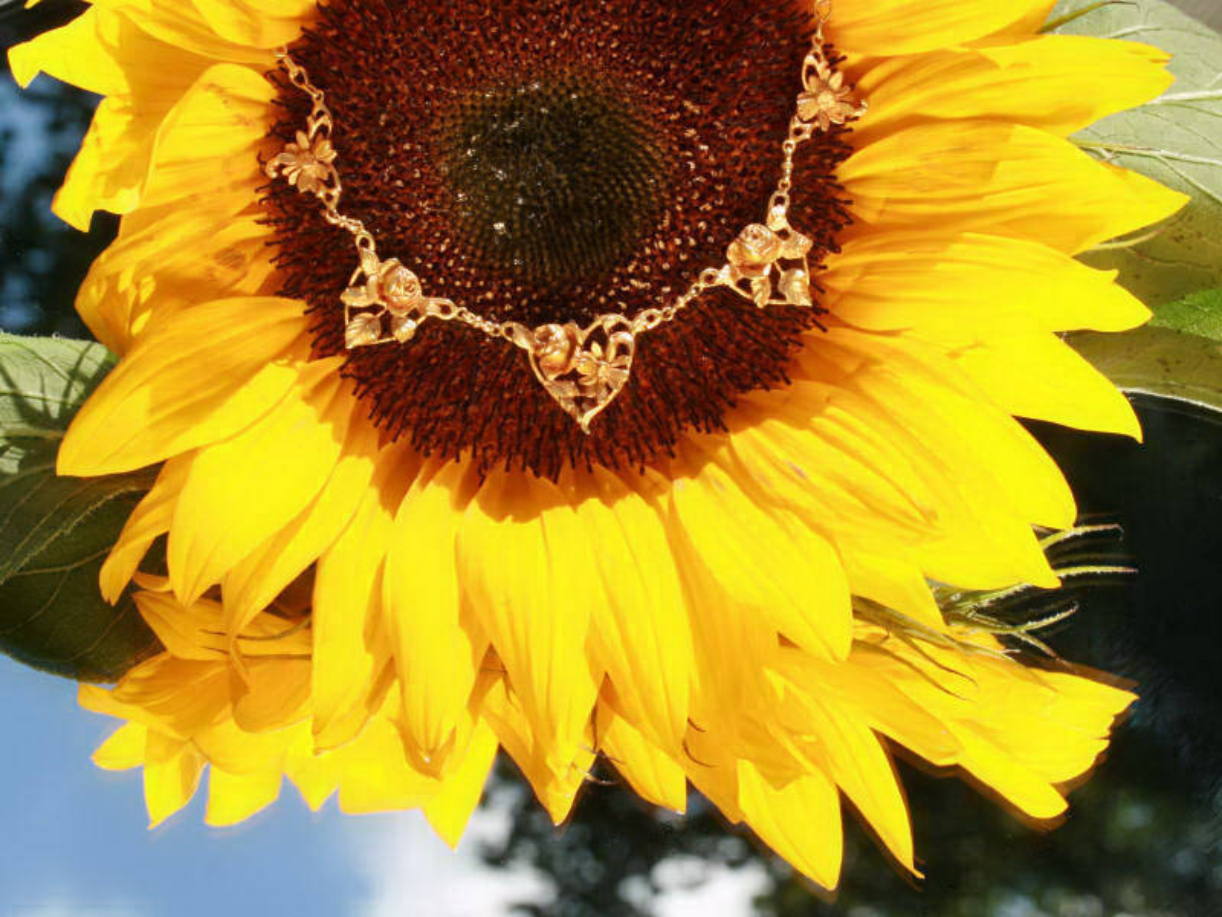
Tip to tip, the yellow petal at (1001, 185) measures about 0.064 m.
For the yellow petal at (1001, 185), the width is 0.020 m.
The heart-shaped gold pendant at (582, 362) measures 0.020 m across.
